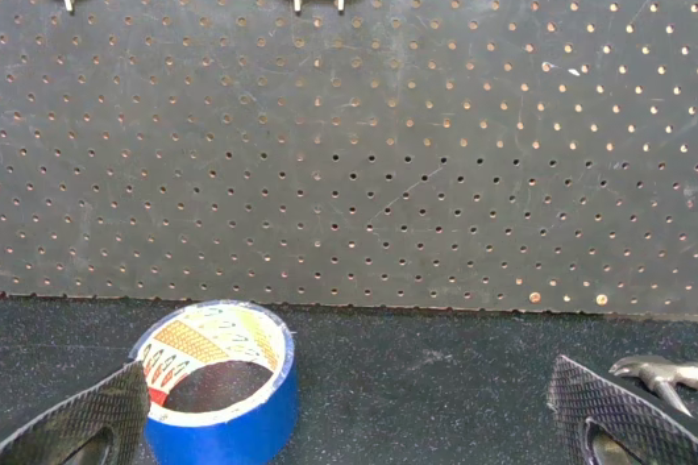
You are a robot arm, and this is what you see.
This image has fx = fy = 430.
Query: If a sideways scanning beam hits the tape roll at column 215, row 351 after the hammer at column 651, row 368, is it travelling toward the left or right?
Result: left
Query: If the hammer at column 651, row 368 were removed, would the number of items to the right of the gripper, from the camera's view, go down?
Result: yes
